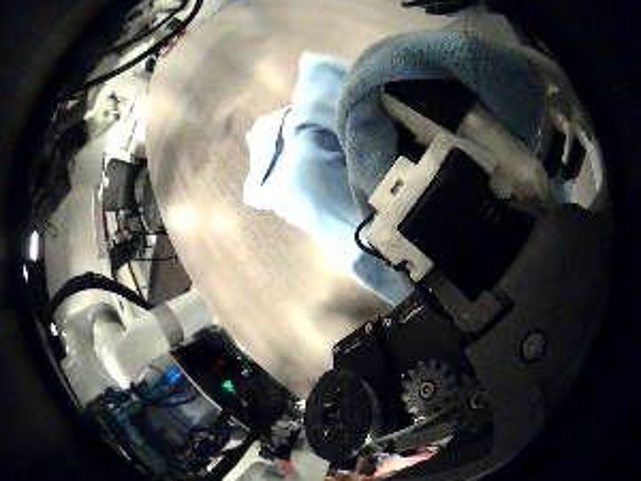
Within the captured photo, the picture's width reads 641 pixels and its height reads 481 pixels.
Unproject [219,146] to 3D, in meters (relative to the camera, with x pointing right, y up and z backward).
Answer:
(-0.132, 0.122, -0.167)

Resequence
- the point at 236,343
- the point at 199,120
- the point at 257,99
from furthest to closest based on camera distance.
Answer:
the point at 236,343
the point at 199,120
the point at 257,99

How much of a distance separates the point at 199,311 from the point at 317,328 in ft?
0.975

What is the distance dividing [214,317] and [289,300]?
0.292 metres

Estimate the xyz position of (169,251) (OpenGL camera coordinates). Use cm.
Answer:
(-191.4, -15.9, -156.3)

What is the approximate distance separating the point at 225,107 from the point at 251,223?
168 millimetres

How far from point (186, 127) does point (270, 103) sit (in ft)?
0.593

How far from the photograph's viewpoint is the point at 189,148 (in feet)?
0.608

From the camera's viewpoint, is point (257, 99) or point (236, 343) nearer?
point (257, 99)

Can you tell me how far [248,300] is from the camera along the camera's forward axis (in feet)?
0.653

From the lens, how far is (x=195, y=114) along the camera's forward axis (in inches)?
6.74

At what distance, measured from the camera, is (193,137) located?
0.179m

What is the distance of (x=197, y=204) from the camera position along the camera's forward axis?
195 mm

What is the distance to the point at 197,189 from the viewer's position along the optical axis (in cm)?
19.1

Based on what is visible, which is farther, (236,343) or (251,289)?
(236,343)

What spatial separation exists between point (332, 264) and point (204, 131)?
0.257 meters

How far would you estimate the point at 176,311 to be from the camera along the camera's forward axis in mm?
245

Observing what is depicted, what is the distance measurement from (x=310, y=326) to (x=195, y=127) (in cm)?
33.6

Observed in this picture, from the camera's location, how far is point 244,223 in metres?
0.176

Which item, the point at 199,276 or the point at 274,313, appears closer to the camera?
the point at 274,313

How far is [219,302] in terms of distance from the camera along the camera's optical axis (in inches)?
8.73

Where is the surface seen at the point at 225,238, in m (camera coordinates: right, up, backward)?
(-0.123, 0.002, -0.189)

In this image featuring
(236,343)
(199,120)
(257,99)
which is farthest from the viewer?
(236,343)
